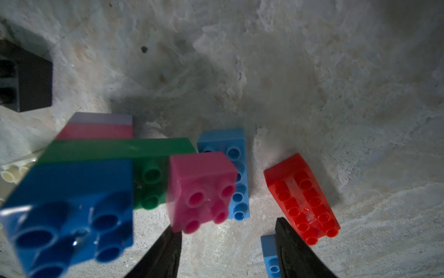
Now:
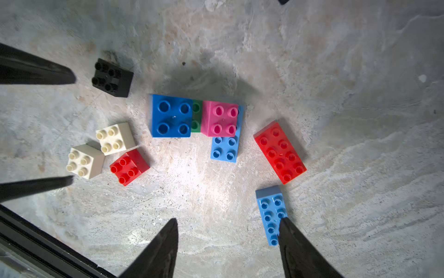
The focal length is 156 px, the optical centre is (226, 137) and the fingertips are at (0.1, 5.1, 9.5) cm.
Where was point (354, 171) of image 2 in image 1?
[399, 219]
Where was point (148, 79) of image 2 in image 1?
[83, 76]
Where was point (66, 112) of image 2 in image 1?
out of view
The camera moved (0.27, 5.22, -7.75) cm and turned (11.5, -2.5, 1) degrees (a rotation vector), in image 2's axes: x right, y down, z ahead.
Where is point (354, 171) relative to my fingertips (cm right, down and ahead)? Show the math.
In image 1: (399, 219)
Lens distortion: small
With the camera's turn undone = (399, 219) rotated by (-11.5, 2.5, -1) degrees = (445, 267)
Disparity in y = 267 - 171 = 96 px
Pixels from centre = 267 - 137 = 130 px
Depth = (focal length × move down - pixels from centre × move ahead) / disparity = (156 × 5.22 - 130 × (-7.75)) / 96 = (814.32 - (-1007.5)) / 96 = 1821.82 / 96 = 19.0 cm
Right of the camera ≈ 15.6 cm
Down from the camera ≈ 3.9 cm
Offset = (right, down, depth) - fingertips = (15.6, 3.9, 19.0) - (0.1, 5.1, 9.5) = (15.5, -1.2, 9.5) cm
Between the fingers? no
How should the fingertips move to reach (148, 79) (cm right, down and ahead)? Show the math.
In image 1: (83, 76)
Lens distortion: small
With the camera's turn undone = (83, 76) rotated by (-11.5, 2.5, -1) degrees = (101, 114)
Disparity in x = 101 - 148 = -47 px
Pixels from centre = 101 - 226 = -125 px
Depth = (focal length × move right - pixels from centre × move ahead) / disparity = (156 × 0.27 - (-125) × (-7.75)) / (-47) = (42.12 - 968.75) / (-47) = -926.63 / (-47) = 19.7 cm
Right of the camera ≈ -9.8 cm
Down from the camera ≈ -6.8 cm
Offset = (right, down, depth) - fingertips = (-9.8, -6.8, 19.7) - (0.1, 5.1, 9.5) = (-9.9, -11.9, 10.2) cm
Between the fingers? no
